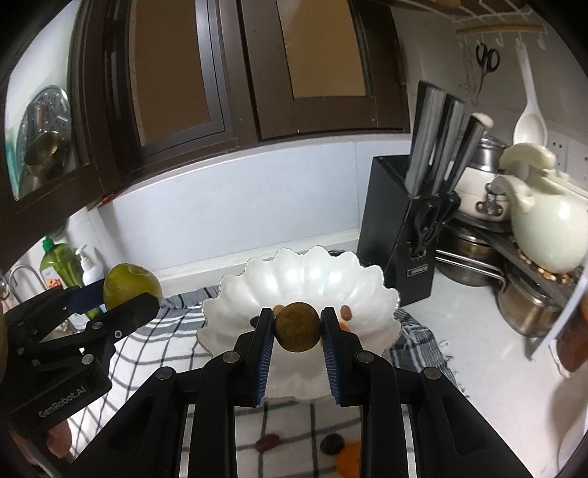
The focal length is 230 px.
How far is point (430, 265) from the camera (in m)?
0.323
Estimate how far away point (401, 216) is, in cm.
26.2
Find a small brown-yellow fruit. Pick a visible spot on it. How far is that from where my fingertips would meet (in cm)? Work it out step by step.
Where the fingertips would meet: pixel (299, 315), depth ≈ 12.9 cm
Small brown-yellow fruit: pixel (297, 327), depth ≈ 10.7 cm
Ahead = object depth - fingertip depth = 10.7 - 12.9 = -2.2 cm
Right of the fingertips ≈ -0.1 cm
Down from the fingertips ≈ 0.0 cm
Straight-line distance = √(ahead² + right² + down²) = √((-2.2)² + (-0.1)² + 0.0²) = 2.2 cm
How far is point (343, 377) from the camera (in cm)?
6.7
